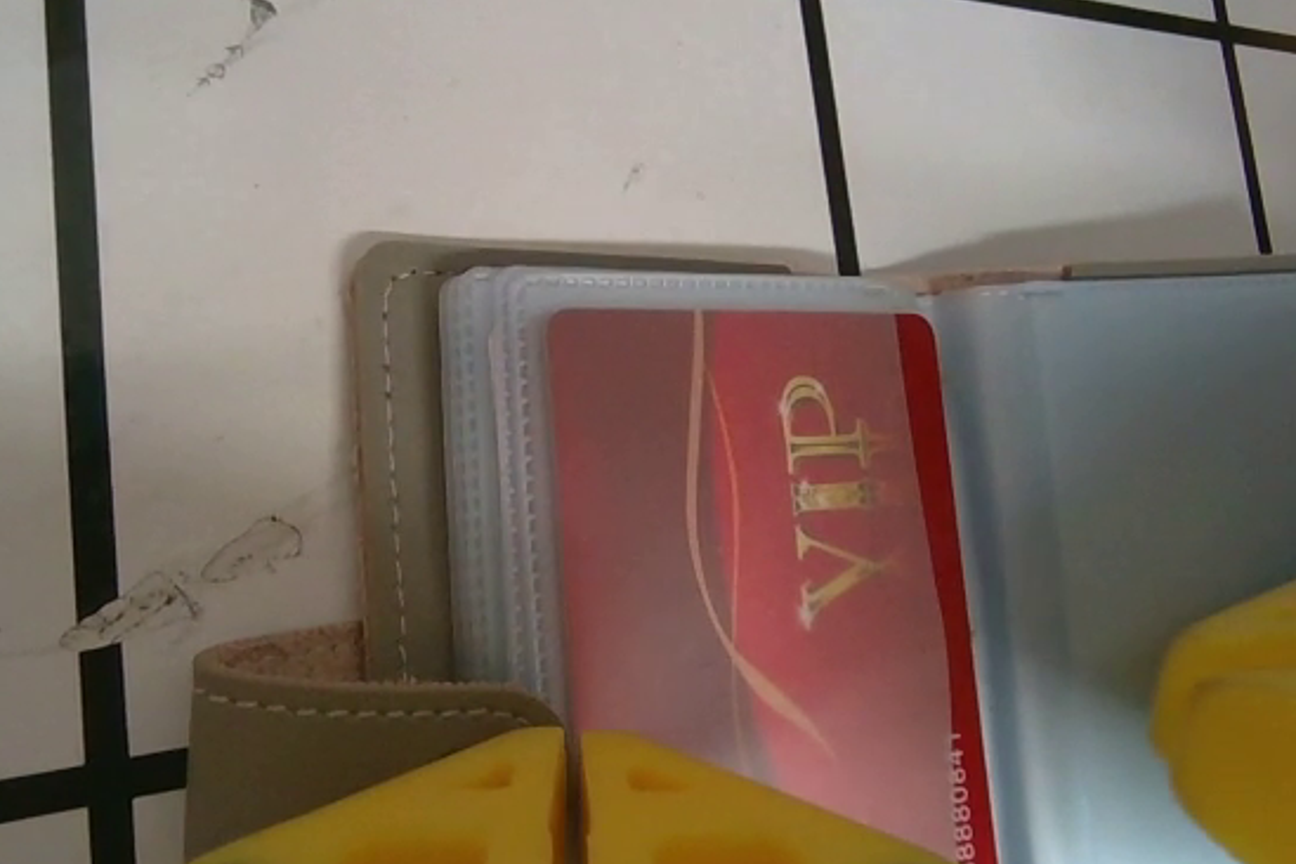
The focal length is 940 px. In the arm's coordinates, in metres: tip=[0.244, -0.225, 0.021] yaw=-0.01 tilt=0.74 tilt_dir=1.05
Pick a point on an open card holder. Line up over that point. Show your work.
Open card holder: at (402, 475)
Spot straight below the gripper: (521, 751)
Error right in the image: about -0.016 m
Error up in the image: about 0.030 m
Image right, in the arm's axes = (cos(yaw), sin(yaw)) = (cos(-0.01), sin(-0.01)) = (1.000, -0.010)
Image up, in the arm's axes = (-sin(yaw), cos(yaw)) = (0.010, 1.000)
Move = error right * image right + error up * image up = -0.016 * (1.000, -0.010) + 0.030 * (0.010, 1.000) = (-0.016, 0.030) m
Goal = tip + move = (0.244, -0.225) + (-0.016, 0.030) = (0.228, -0.195) m
Length of the move = sqrt((-0.016)^2 + 0.030^2) = 0.034 m
Lined up to begin with (within 0.02 m)? 0.034 >= 0.02, so no
